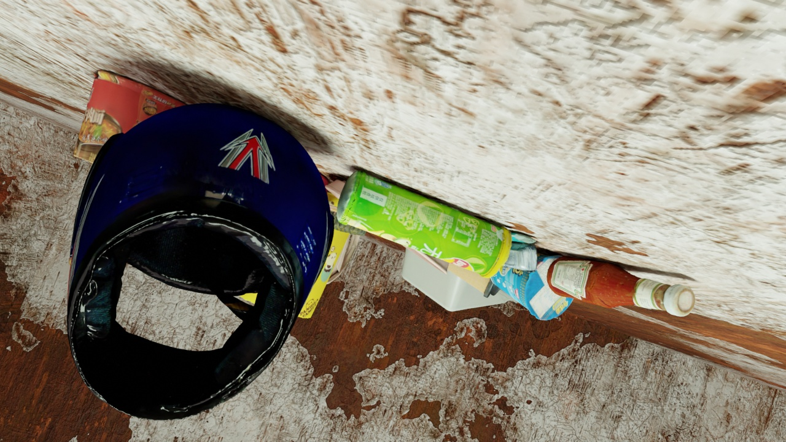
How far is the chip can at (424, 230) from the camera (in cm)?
71.9
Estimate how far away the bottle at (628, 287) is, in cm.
70.1
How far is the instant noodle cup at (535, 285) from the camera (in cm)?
86.0
